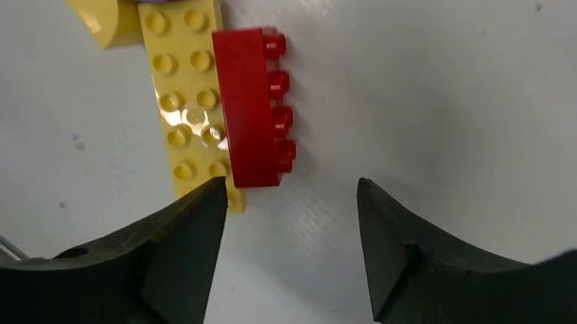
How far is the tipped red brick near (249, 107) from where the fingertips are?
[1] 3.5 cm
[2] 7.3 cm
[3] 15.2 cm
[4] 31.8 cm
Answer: 1
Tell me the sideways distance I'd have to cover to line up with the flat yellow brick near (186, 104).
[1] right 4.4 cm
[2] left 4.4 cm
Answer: 2
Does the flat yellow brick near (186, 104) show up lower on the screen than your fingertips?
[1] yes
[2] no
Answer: 2
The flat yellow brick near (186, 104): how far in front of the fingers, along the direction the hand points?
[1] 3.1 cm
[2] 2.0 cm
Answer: 1
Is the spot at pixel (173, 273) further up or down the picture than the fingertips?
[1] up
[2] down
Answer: 2
